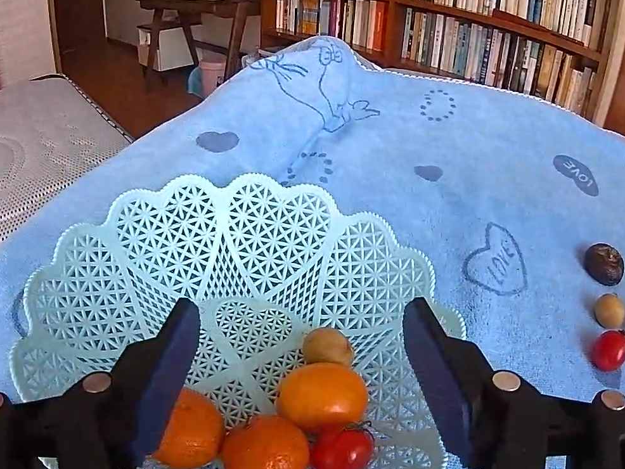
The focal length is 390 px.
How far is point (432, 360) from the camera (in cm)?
8.9
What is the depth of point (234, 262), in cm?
25.0
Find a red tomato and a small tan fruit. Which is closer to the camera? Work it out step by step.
Red tomato: pixel (342, 451), depth ≈ 13.9 cm
Small tan fruit: pixel (328, 346), depth ≈ 19.7 cm
Depths: 13.9 < 19.7
Closer to the camera: red tomato
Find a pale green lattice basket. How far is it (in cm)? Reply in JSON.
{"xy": [189, 248], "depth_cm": 24.2}
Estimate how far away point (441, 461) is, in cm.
12.3
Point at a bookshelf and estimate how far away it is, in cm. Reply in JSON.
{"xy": [436, 1], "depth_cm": 125.9}
